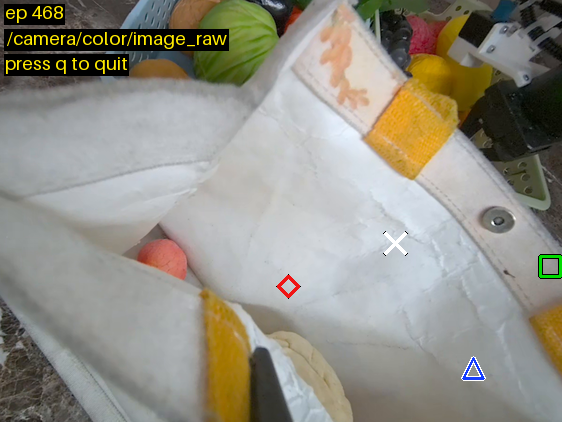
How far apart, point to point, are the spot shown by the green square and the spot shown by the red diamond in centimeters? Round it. 15
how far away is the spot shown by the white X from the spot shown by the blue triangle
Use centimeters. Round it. 9
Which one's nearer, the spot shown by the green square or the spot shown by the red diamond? spot shown by the green square
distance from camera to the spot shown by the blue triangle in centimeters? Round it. 23
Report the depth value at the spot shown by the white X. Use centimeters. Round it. 23
